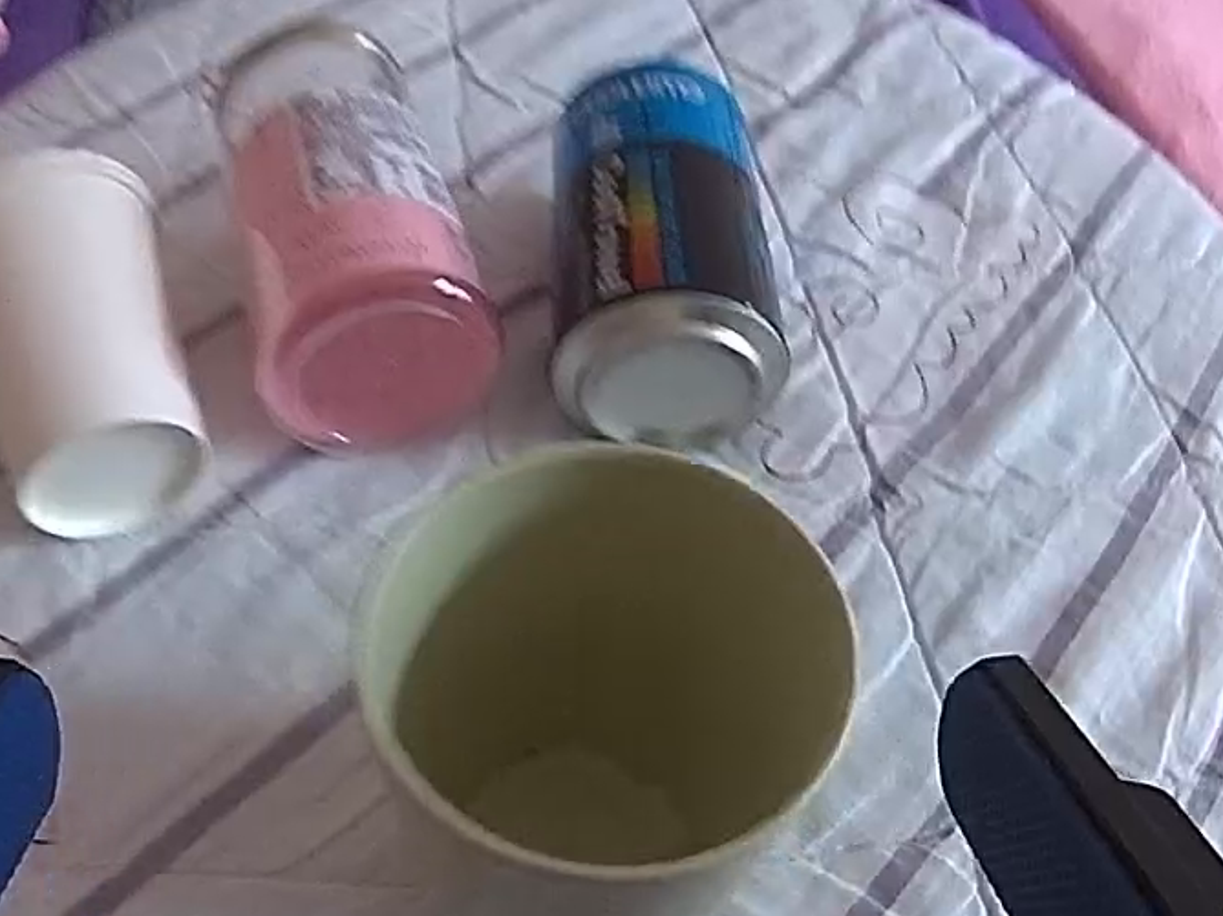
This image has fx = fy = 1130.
1. Could you tell me the width of the pink jar at pixel (379, 340)? (Unit: mm)
Approximately 58 millimeters
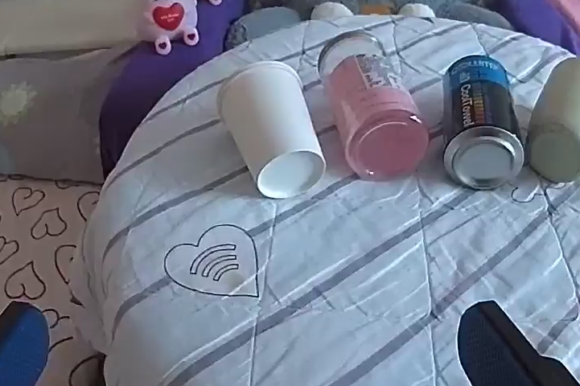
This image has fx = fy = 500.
2. Could you tell me the width of the white paper cup at pixel (262, 108)? (Unit: mm)
Approximately 57 millimeters
